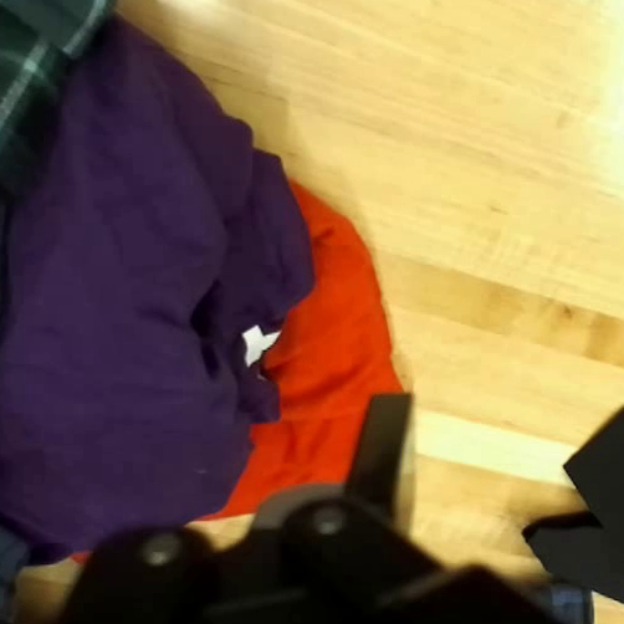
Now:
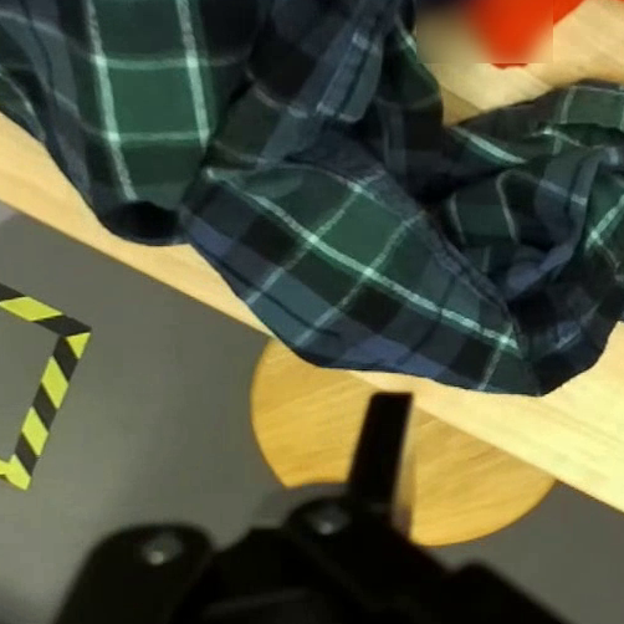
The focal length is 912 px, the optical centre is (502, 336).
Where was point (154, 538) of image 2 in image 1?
on the gripper
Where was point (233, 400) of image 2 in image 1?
out of view
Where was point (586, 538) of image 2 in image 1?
out of view
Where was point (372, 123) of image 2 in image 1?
out of view
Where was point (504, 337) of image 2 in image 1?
out of view
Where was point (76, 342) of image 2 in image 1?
out of view
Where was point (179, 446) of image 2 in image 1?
out of view
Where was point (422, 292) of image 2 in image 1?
out of view
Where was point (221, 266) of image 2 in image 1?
out of view
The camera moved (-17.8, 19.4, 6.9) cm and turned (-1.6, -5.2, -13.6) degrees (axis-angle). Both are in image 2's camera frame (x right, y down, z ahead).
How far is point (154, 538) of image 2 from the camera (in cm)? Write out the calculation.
In image 1: it moves with the camera, so can't triangulate
Depth by eye ≈ 10.4 cm
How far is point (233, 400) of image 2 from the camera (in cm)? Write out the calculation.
In image 1: out of view, so can't triangulate
Depth by eye ≈ 166.4 cm
